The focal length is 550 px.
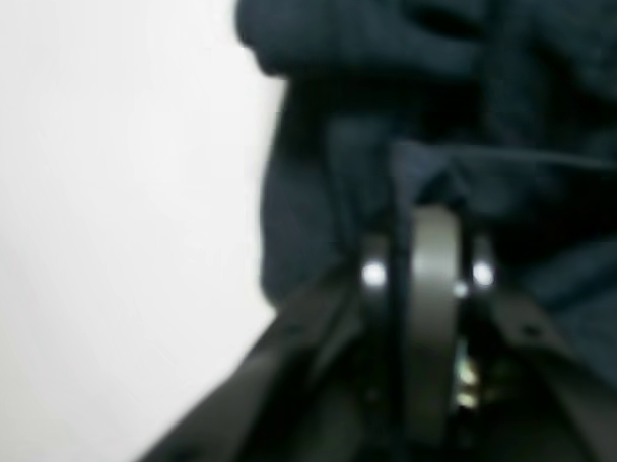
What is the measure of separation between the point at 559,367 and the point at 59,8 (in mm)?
156

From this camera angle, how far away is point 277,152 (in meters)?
0.148

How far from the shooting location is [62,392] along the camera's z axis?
16.0 cm

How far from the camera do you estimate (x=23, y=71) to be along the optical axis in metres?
0.168

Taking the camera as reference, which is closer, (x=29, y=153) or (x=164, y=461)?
(x=164, y=461)

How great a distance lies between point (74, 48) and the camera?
164 millimetres

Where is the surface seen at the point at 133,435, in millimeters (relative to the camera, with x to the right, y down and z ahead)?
(-45, 54, 152)

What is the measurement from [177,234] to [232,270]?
0.058ft

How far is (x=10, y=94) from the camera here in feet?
0.556

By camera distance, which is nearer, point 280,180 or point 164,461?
point 164,461

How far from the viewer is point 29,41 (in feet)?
0.552

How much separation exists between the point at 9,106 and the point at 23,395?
3.08 inches

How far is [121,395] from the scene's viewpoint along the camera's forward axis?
154mm

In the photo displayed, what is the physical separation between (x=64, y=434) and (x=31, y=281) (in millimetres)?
42

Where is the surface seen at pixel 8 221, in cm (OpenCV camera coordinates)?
(-7.9, -0.2, 16.8)

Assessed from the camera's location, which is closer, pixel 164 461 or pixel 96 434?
pixel 164 461

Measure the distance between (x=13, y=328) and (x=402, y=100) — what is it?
4.77 inches

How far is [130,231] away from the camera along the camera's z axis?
6.15 inches

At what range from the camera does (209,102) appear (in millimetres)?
151

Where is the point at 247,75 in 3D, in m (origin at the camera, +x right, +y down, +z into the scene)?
(-0.014, -0.038, 0.148)

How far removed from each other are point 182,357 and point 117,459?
0.033m
